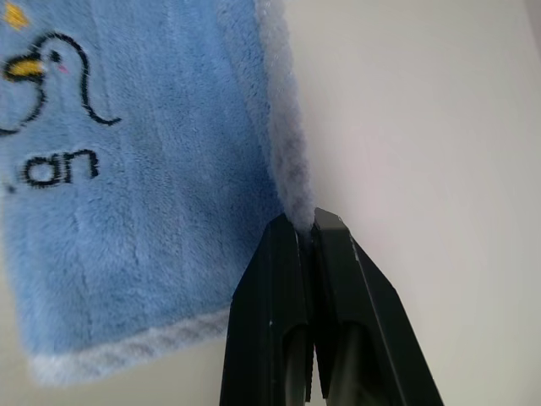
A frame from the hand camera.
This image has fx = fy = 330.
Give me the direct distance from pixel (40, 172) to pixel (96, 74).
[a] 3.5 centimeters
[b] 1.9 centimeters
Answer:
[a] 3.5 centimeters
Looking at this photo, what's the depth of pixel (40, 172)?
[a] 19.7 centimeters
[b] 9.3 centimeters
Answer:
[b] 9.3 centimeters
Judge whether pixel (96, 74) lies more than 20 centimeters away from the camera.
[a] Yes
[b] No
Answer:
[b] No
